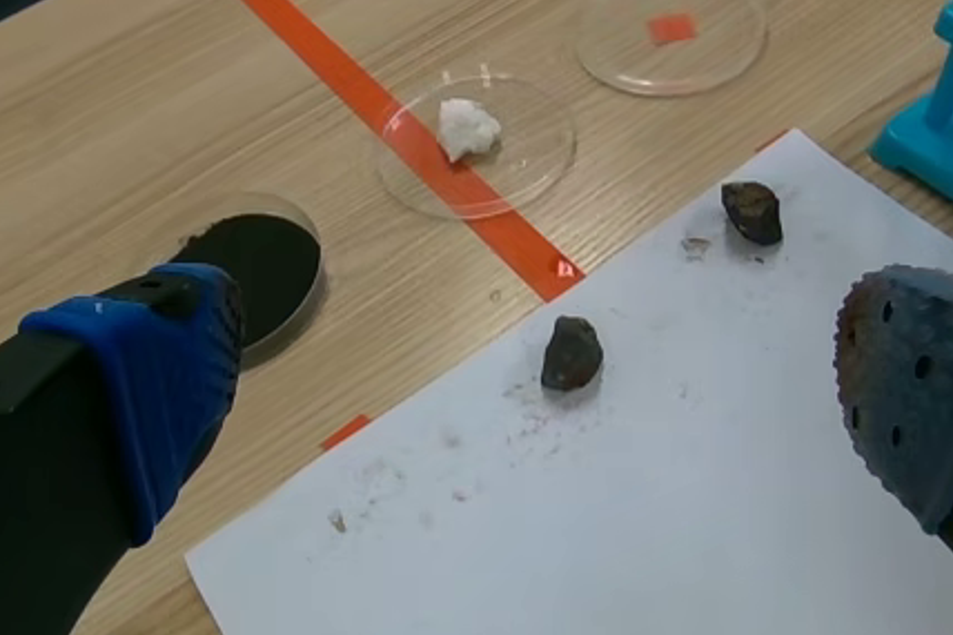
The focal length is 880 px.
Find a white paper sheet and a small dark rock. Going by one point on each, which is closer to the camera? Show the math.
White paper sheet: at (635, 602), depth ≈ 27.2 cm
Small dark rock: at (575, 355), depth ≈ 30.8 cm
Depths: 27.2 < 30.8
Answer: white paper sheet
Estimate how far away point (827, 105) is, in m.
0.382
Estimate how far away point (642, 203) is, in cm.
36.6
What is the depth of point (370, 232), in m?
0.380
